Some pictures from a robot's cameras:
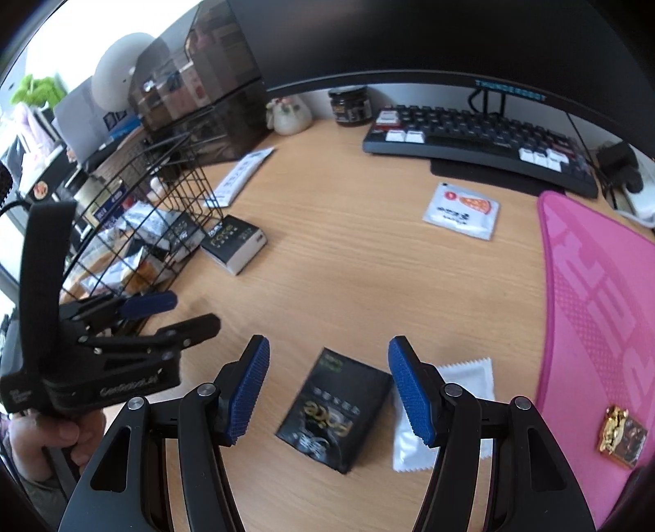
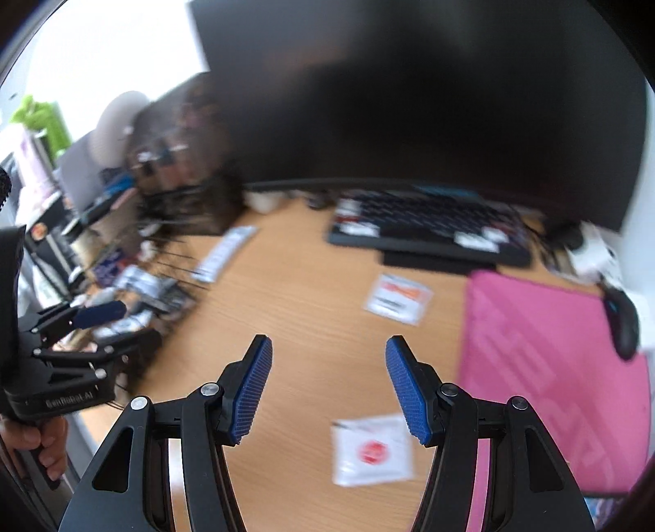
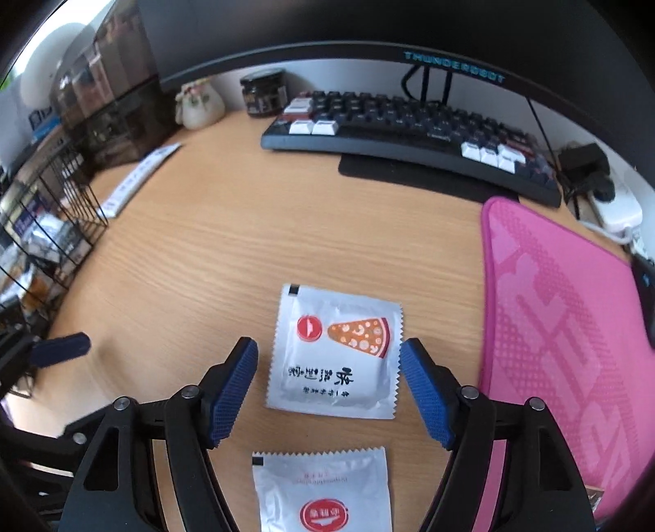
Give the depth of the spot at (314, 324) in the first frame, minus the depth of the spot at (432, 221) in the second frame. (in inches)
-6.2
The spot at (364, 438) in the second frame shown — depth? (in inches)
7.4
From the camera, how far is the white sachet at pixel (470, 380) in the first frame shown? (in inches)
4.9
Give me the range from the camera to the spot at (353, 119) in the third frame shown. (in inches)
8.3
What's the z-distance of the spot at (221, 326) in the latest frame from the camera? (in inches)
5.4
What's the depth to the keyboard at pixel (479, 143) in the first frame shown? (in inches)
8.7
